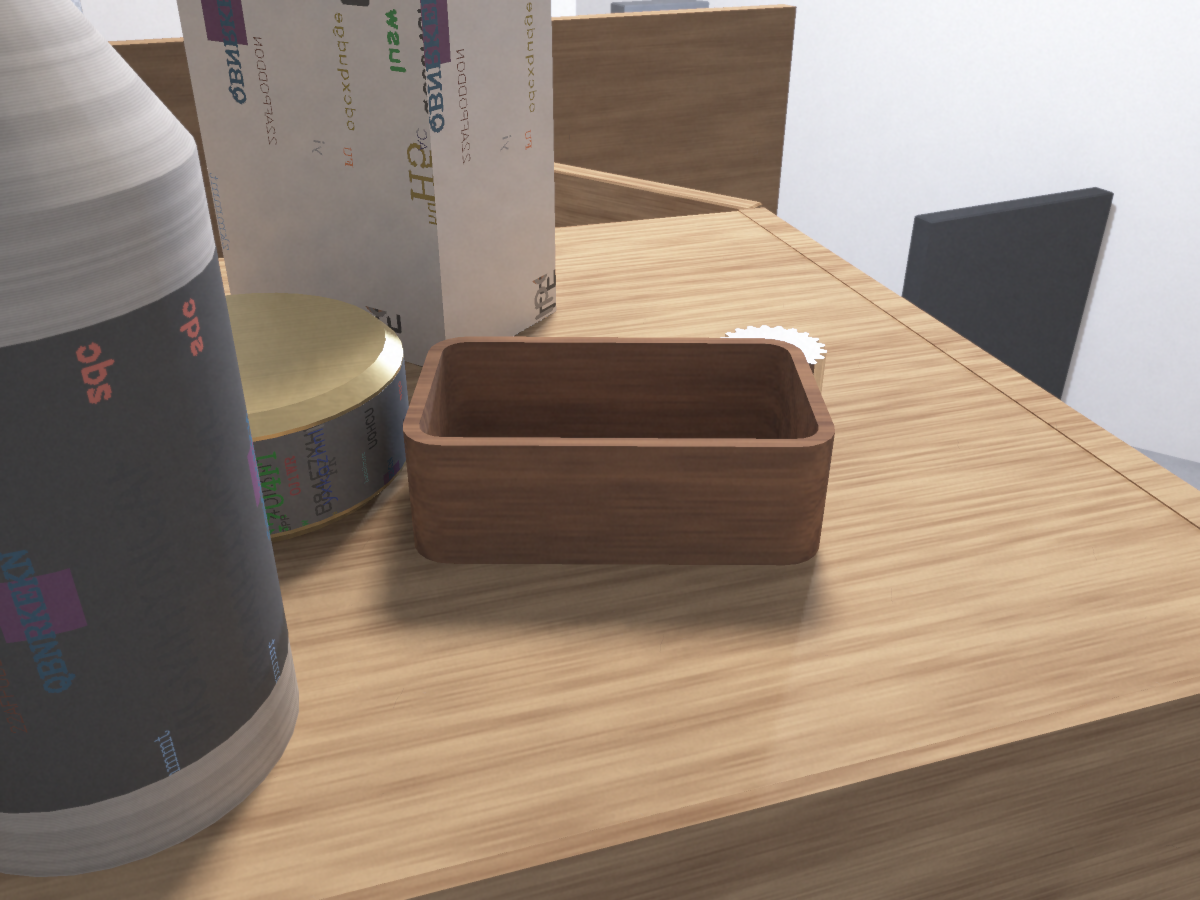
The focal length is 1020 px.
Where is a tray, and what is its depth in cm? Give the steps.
Location: (617, 476)
Edges: (405, 449), (831, 452)
Size in the image = sqrt((831 - 405)**2 + (452 - 449)**2) = 426 px
Real size ~ 9.5 cm
Distance from the camera = focal length * real size / size in the image = 1020 * 9.5 / 426 = 22.7 cm
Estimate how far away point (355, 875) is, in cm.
16.6
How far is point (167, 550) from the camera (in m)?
0.15
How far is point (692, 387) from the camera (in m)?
0.28
